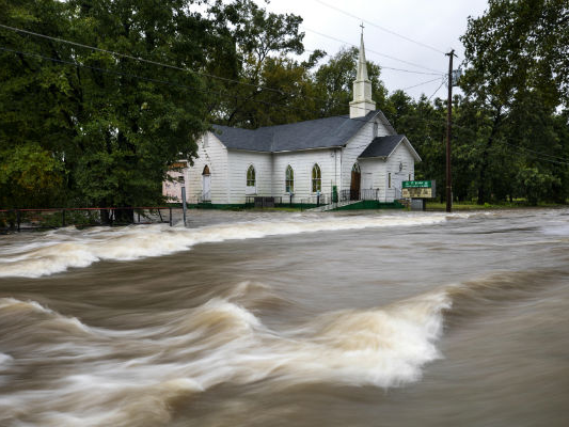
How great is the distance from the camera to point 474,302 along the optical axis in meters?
5.83

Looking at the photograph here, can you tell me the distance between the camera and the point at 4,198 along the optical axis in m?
16.9

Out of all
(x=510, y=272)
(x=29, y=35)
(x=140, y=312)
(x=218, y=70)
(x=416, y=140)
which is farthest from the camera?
(x=416, y=140)

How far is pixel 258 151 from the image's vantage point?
39128mm

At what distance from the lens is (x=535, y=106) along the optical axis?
4255cm

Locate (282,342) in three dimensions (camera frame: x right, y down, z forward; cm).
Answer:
(-2, 126, 449)

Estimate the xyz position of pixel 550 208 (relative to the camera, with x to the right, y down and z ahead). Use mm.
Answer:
(22879, -417, 38521)

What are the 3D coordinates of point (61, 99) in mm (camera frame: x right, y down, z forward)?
(-8370, -4272, 17437)

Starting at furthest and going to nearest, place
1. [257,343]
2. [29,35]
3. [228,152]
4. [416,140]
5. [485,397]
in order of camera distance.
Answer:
[416,140]
[228,152]
[29,35]
[257,343]
[485,397]

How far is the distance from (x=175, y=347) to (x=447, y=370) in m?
2.52

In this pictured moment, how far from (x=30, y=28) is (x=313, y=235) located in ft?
40.5

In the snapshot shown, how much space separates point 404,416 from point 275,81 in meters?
49.2

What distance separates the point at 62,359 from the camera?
4216 millimetres

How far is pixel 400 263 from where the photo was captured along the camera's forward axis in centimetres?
954

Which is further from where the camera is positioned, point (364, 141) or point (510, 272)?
point (364, 141)

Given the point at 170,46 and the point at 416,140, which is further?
the point at 416,140

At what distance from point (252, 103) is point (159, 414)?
1993 inches

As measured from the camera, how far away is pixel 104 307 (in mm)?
6247

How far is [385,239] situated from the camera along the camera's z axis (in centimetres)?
1447

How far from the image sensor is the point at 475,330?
4704mm

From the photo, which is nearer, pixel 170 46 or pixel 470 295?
pixel 470 295

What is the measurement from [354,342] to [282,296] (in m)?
2.33

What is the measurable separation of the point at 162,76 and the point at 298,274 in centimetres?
1307
